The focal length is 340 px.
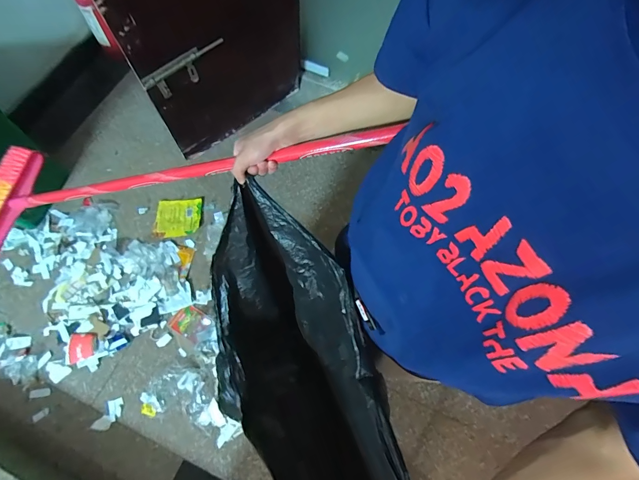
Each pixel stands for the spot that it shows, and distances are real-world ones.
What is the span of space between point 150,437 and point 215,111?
1.34 m

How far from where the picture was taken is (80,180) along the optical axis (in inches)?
64.51

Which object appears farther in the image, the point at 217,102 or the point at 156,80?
the point at 217,102

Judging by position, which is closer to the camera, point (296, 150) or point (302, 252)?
point (296, 150)

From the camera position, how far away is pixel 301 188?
160.9 centimetres

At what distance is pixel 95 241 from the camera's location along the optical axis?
1.45 m

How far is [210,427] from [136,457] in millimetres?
273

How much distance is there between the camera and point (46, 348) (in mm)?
1321

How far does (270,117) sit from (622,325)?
1.83 metres

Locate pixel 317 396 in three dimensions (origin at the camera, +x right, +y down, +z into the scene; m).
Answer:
(-0.005, 0.330, 0.720)

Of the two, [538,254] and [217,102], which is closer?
[538,254]

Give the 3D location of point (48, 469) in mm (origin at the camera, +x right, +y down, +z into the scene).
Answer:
(-939, 794, 1182)

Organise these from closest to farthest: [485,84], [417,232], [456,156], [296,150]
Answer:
1. [485,84]
2. [456,156]
3. [417,232]
4. [296,150]

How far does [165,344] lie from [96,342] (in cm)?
26.1

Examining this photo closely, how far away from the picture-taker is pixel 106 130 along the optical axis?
1.66 metres

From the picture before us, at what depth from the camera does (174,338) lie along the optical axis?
1.35 meters

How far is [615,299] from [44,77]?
2.09 metres

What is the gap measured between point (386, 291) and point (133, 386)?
4.207ft

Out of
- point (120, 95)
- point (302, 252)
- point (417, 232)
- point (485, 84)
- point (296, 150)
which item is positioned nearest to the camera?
point (485, 84)

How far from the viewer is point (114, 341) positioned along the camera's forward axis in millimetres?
1331

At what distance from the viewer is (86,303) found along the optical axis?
1375mm

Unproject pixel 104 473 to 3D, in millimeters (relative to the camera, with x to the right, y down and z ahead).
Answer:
(-756, 821, 1199)

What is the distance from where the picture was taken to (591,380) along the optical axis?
22.3cm
